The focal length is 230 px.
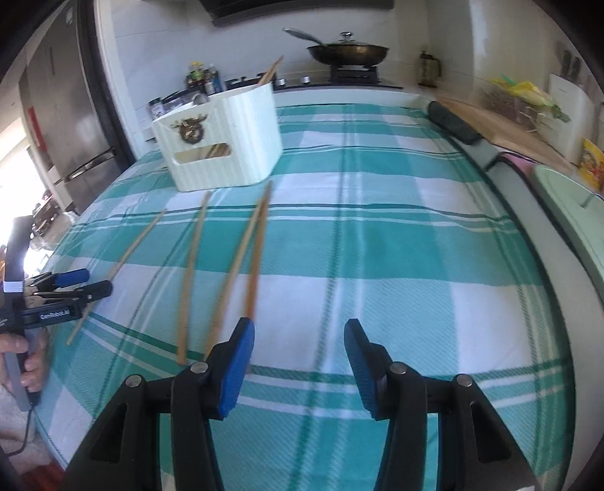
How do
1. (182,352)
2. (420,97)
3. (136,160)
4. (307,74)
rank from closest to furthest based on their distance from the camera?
(182,352) → (420,97) → (136,160) → (307,74)

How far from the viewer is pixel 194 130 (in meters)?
0.233

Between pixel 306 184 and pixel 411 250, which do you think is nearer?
pixel 411 250

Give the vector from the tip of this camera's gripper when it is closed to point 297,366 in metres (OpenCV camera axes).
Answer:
(-0.001, 0.030, 0.009)

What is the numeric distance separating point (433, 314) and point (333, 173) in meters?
0.217

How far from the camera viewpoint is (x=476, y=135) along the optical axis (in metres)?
0.237

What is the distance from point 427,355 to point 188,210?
303 mm

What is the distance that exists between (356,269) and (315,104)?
0.609 m

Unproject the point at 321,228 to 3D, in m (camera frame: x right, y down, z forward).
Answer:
(0.022, -0.031, 0.219)

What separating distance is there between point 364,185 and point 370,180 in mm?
13

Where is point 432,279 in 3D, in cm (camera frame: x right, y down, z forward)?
(10.7, 1.4, 16.3)

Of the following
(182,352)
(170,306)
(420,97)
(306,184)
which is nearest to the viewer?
(182,352)

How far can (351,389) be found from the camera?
4.83 inches

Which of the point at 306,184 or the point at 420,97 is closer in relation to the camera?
the point at 306,184

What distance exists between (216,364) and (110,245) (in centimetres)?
31.5

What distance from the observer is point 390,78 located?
819 mm

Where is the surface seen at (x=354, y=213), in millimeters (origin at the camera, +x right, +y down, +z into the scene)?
(57, -49, 228)

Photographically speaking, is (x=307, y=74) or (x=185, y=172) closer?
(x=185, y=172)

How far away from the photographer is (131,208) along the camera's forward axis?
0.322 m

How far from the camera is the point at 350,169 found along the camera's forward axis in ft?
0.949

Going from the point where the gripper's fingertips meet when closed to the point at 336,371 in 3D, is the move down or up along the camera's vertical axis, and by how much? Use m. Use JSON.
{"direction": "down", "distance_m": 0.032}

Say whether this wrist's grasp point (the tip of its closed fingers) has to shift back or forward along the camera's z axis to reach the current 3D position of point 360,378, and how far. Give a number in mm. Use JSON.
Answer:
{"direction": "back", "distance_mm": 44}

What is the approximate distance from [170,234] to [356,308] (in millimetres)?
225

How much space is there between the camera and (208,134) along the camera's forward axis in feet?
0.780

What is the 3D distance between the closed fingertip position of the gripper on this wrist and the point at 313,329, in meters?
0.028

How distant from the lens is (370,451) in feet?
0.308

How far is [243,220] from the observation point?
0.244m
